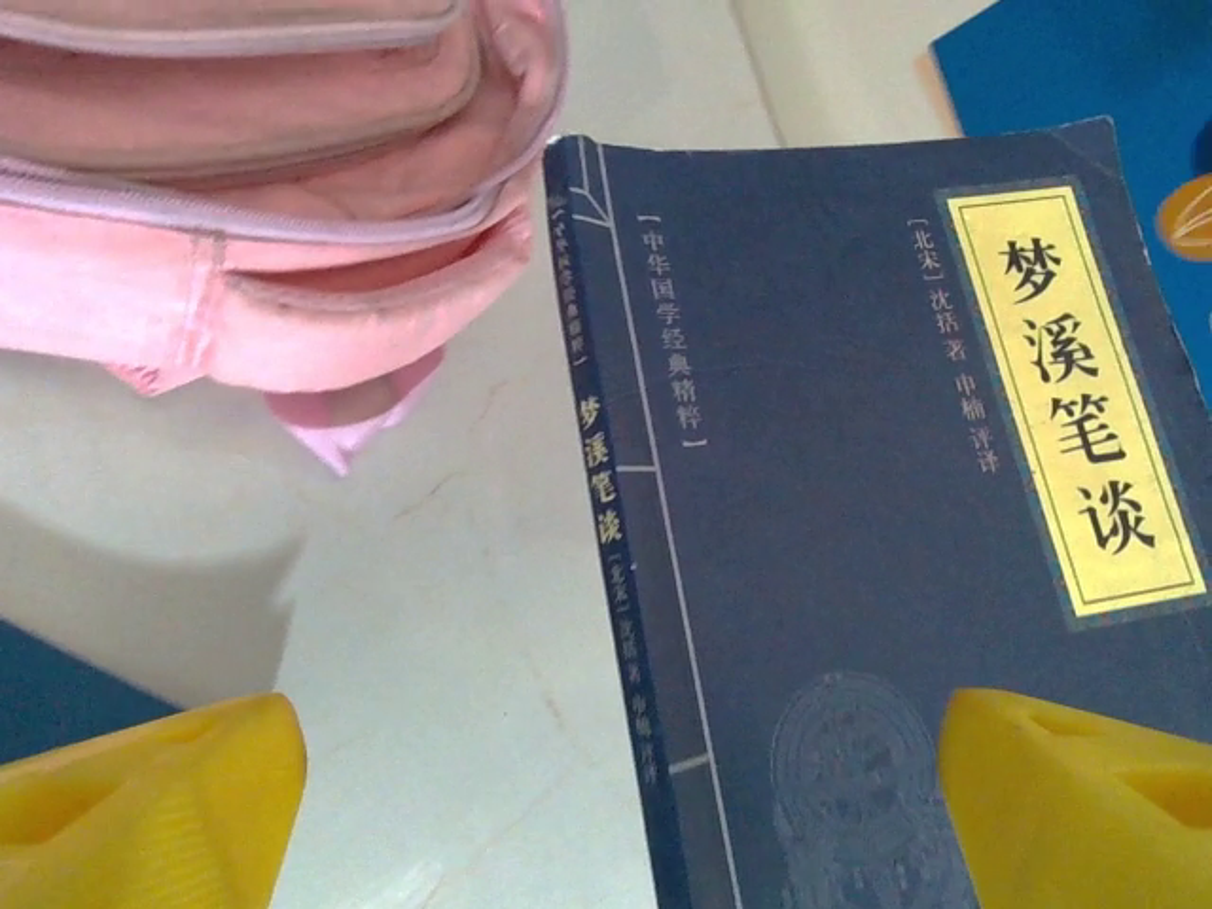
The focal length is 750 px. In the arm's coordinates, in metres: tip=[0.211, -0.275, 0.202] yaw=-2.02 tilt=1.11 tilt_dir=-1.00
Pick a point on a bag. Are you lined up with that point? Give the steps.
Bag: at (262, 194)
Going straight down, the gripper lands at: (149, 766)
Error right in the picture ≈ -0.020 m (measured parallel to the ground, though from here the point appears right of the landing spot)
Error up in the picture ≈ 0.165 m
Picture right, in the arm's axes = (cos(yaw), sin(yaw)) = (cos(-2.02), sin(-2.02)) = (-0.434, -0.901)
Picture up, in the arm's axes = (-sin(yaw), cos(yaw)) = (0.901, -0.434)
Move = error right · picture right + error up · picture up = -0.020 · (-0.434, -0.901) + 0.165 · (0.901, -0.434) = (0.157, -0.054) m
Goal = tip + move = (0.211, -0.275) + (0.157, -0.054) = (0.368, -0.329) m
Distance to move = √(0.157² + (-0.054)²) = 0.166 m
Lined up (within 0.02 m)? 0.166 ≥ 0.02, so no
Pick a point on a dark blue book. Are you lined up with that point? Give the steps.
Dark blue book: at (61, 701)
Going straight down, the gripper lands at: (149, 766)
Error right in the picture ≈ -0.026 m
Error up in the picture ≈ 0.015 m
Picture right, in the arm's axes = (cos(yaw), sin(yaw)) = (cos(-2.02), sin(-2.02)) = (-0.434, -0.901)
Picture up, in the arm's axes = (-sin(yaw), cos(yaw)) = (0.901, -0.434)
Move = error right · picture right + error up · picture up = -0.026 · (-0.434, -0.901) + 0.015 · (0.901, -0.434) = (0.025, 0.017) m
Goal = tip + move = (0.211, -0.275) + (0.025, 0.017) = (0.236, -0.258) m
Distance to move = √(0.025² + 0.017²) = 0.030 m
Lined up (within 0.02 m)? 0.030 ≥ 0.02, so no
